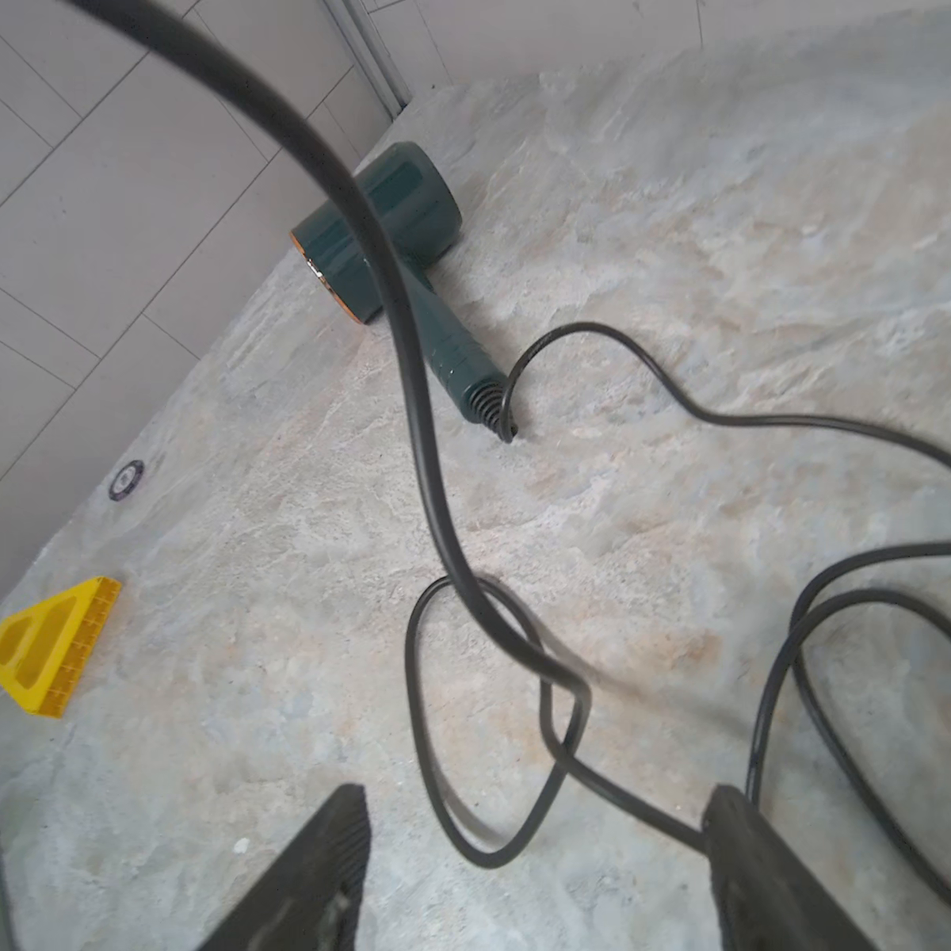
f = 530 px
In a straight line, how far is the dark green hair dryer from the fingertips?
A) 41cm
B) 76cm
A) 41cm

